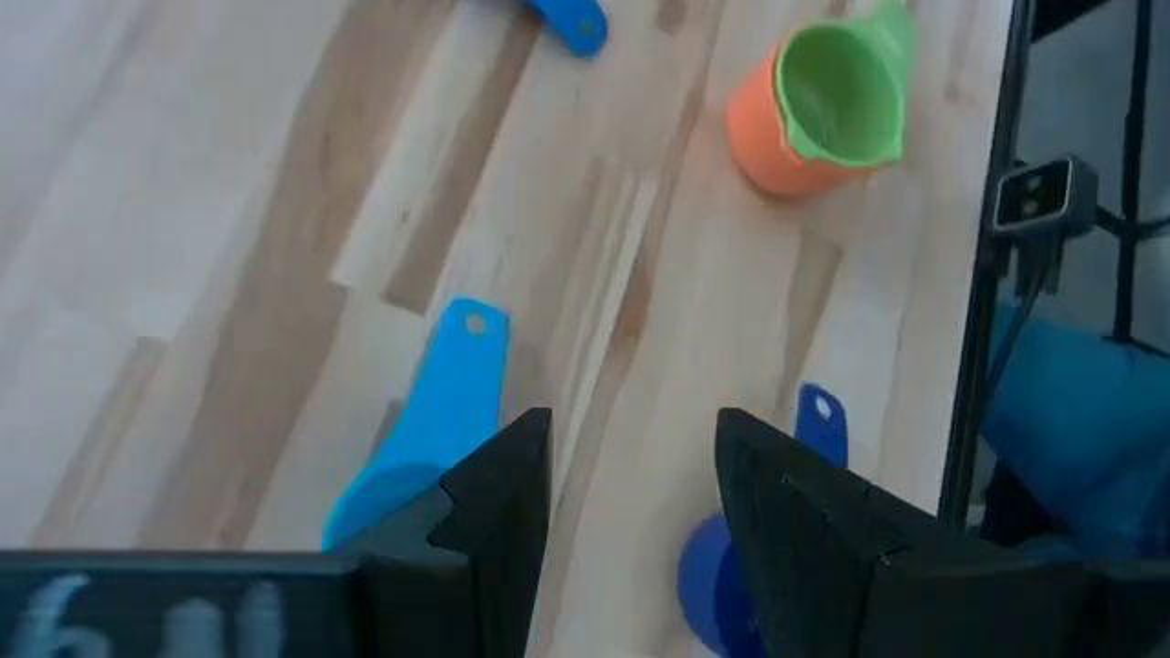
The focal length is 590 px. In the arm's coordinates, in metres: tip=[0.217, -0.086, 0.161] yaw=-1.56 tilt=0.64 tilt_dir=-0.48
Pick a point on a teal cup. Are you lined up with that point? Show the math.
Teal cup: pixel (430, 430)
Where the gripper would land if it went straight down: (487, 450)
Gap right in the image ≈ -0.028 m
Gap up in the image ≈ 0.007 m
Image right, in the arm's axes = (cos(yaw), sin(yaw)) = (cos(-1.56), sin(-1.56)) = (0.011, -1.000)
Image up, in the arm's axes = (-sin(yaw), cos(yaw)) = (1.000, 0.011)
Move = gap right · image right + gap up · image up = -0.028 · (0.011, -1.000) + 0.007 · (1.000, 0.011) = (0.007, 0.028) m
Goal = tip + move = (0.217, -0.086) + (0.007, 0.028) = (0.224, -0.058) m
Distance to move = √(0.007² + 0.028²) = 0.029 m
Lined up (within 0.02 m)? 0.029 ≥ 0.02, so no
